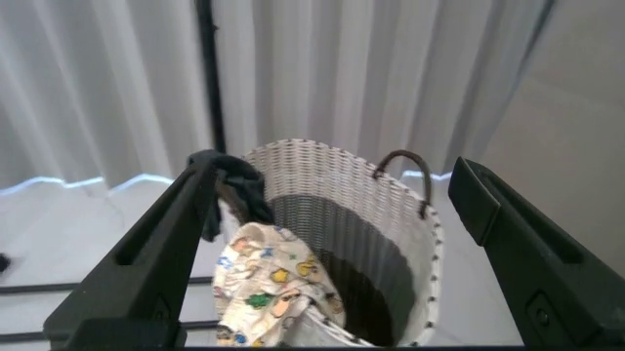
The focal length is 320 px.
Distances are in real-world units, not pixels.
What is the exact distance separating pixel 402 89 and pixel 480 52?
344mm

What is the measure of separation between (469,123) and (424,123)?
0.745ft

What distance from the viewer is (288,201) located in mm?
797

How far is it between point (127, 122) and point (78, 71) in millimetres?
229

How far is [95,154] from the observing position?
3.983 ft

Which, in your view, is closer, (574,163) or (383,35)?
(574,163)

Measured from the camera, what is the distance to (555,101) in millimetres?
917

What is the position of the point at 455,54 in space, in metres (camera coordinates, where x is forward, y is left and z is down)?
(1.189, -0.559, -0.469)

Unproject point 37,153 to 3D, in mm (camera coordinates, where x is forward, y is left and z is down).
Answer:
(1255, 1100, -94)

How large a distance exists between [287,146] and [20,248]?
3.032 ft

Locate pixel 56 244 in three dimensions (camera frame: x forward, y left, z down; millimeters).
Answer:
(988, 806, 216)

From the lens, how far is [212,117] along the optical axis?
1.18 meters

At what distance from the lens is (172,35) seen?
104.7 cm

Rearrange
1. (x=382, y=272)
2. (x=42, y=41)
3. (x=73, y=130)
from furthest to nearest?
1. (x=73, y=130)
2. (x=42, y=41)
3. (x=382, y=272)

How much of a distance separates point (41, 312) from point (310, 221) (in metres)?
0.72

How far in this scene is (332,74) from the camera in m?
1.17

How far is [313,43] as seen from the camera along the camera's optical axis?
3.556ft

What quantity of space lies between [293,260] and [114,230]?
3.116 feet

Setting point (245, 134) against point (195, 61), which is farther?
point (245, 134)

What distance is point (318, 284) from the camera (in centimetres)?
38.0

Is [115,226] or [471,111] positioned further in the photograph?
[471,111]

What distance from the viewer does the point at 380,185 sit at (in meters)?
0.62

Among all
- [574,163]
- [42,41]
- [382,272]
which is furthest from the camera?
[42,41]
